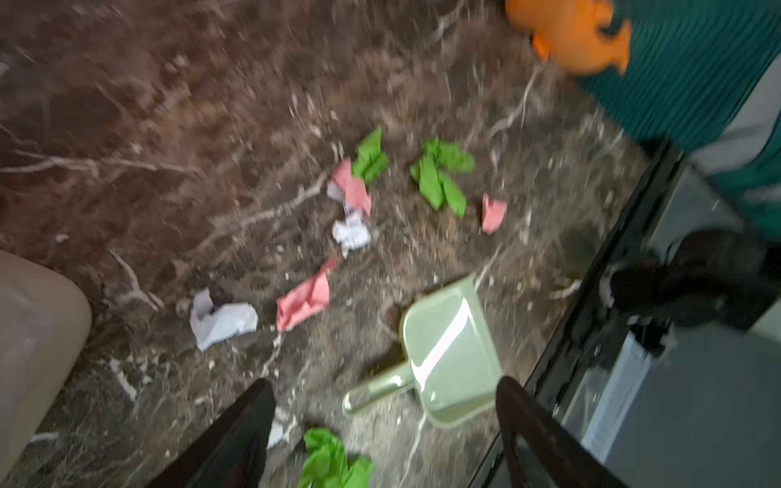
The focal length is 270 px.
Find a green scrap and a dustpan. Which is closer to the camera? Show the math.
Green scrap: at (330, 460), depth ≈ 24.6 cm
Dustpan: at (448, 351), depth ≈ 31.4 cm
Compare the depths: 24.6 < 31.4
Closer: green scrap
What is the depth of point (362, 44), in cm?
37.4
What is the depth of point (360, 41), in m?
0.375
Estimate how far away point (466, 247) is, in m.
0.347
